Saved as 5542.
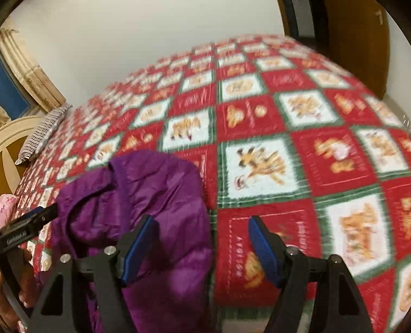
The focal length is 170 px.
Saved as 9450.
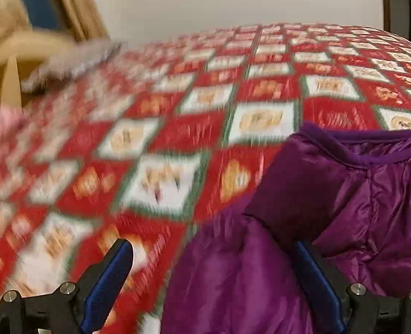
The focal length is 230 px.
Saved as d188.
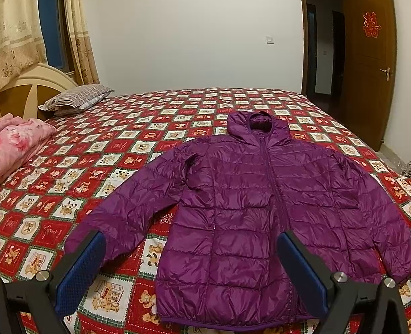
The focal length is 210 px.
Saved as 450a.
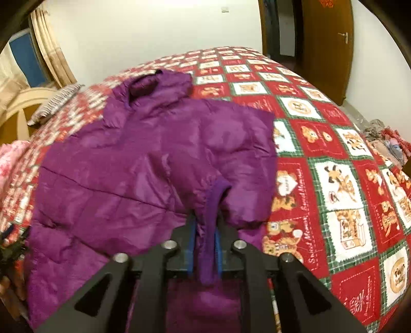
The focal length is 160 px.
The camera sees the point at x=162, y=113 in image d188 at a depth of 102 cm.
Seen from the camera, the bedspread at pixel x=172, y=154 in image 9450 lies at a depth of 26 cm.
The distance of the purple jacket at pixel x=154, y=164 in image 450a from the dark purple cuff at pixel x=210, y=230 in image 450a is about 12 cm.
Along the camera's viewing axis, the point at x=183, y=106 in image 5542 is 33 cm out.
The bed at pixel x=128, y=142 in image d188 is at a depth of 74 cm.
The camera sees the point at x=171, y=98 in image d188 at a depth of 130 cm.
